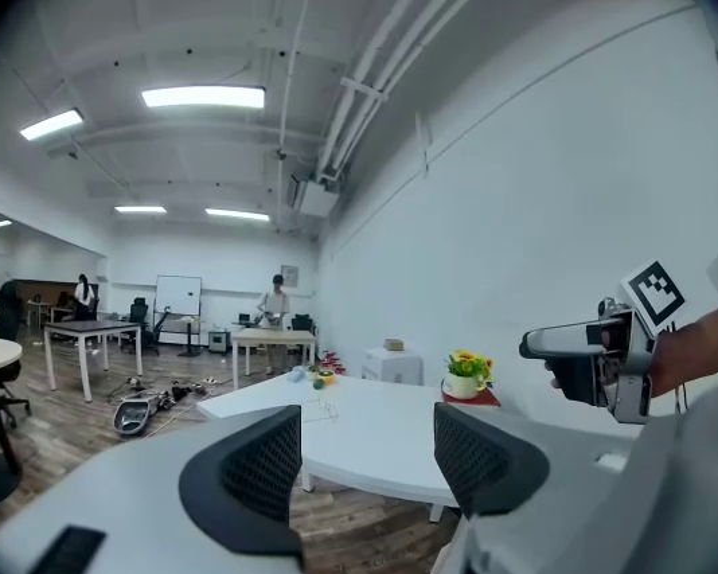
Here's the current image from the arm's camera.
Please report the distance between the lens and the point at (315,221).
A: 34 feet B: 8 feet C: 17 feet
C
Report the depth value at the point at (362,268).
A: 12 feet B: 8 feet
B
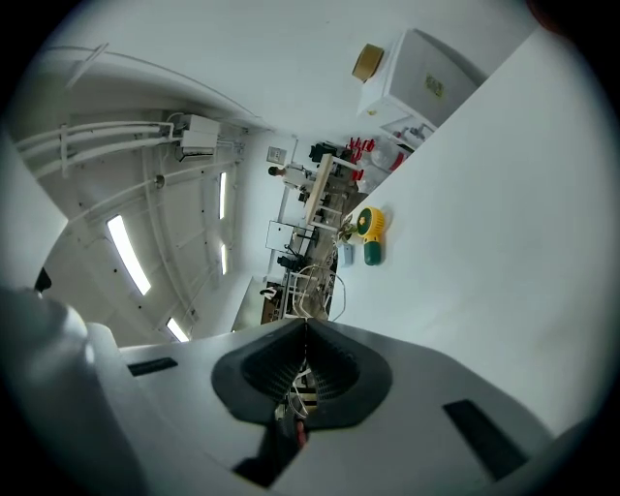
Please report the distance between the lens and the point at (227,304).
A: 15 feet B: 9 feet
A
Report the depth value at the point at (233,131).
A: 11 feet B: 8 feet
A
